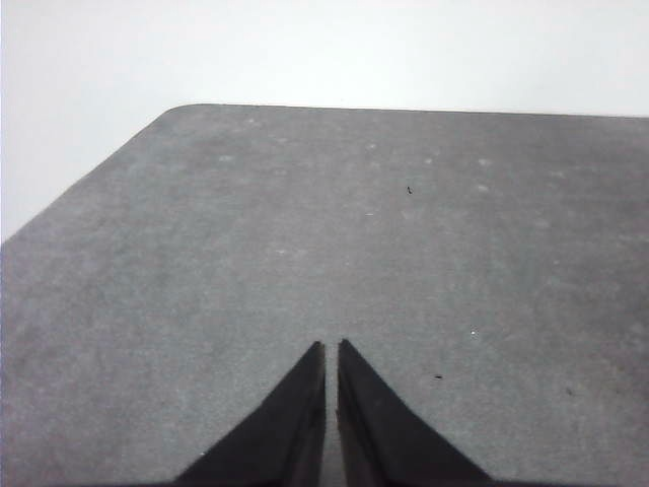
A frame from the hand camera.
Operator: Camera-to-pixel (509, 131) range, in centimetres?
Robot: It's roughly 63.8 cm from the lens.
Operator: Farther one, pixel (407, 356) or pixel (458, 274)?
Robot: Pixel (458, 274) sits farther back.
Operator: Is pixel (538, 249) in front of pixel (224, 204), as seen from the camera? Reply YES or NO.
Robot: YES.
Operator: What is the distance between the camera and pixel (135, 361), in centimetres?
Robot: Depth: 27.8 cm.
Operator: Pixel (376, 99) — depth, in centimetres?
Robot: It's 70.8 cm away.
